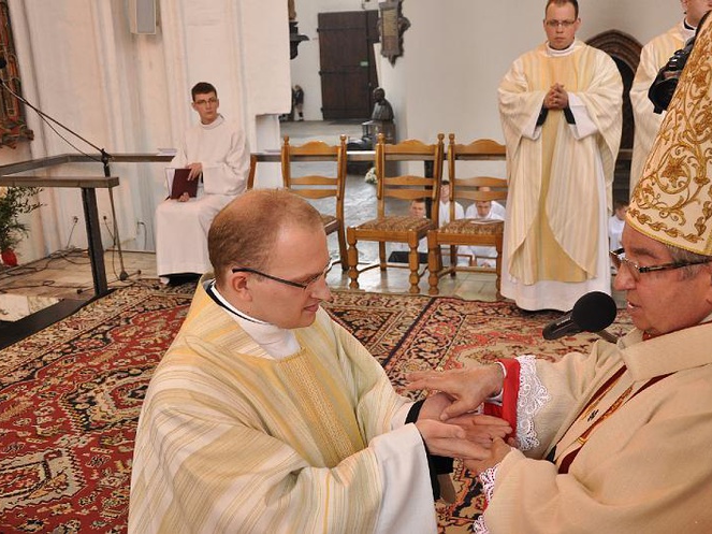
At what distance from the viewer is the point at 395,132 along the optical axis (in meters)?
15.2

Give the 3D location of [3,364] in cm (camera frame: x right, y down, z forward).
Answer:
(-237, 66, 534)

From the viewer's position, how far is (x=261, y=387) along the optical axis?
2.03 m

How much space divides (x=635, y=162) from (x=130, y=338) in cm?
398

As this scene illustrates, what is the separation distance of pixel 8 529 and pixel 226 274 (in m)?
2.11

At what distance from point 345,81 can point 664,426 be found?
63.1 ft

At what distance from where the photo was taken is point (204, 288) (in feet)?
7.10

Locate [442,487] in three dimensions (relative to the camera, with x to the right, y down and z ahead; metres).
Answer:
(0.26, 0.66, 2.35)

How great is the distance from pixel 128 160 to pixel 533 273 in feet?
15.9

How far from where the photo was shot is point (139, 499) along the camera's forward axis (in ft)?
6.23

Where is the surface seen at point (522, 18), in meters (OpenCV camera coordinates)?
(2.10, -3.12, 9.89)

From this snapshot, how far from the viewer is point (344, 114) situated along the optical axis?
66.5 ft

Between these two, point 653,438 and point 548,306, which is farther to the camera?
point 548,306

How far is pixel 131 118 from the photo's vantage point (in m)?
9.32

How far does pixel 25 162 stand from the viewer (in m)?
8.31

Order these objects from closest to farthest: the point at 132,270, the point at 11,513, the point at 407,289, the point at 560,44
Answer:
the point at 11,513 → the point at 560,44 → the point at 407,289 → the point at 132,270

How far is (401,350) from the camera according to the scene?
519cm

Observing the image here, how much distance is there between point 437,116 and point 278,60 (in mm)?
2717

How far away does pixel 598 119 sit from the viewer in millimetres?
5590

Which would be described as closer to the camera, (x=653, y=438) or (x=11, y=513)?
(x=653, y=438)

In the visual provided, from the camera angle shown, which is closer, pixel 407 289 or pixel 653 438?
pixel 653 438

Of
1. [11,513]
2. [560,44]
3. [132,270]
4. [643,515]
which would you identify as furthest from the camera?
[132,270]

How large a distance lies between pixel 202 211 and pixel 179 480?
5650 millimetres
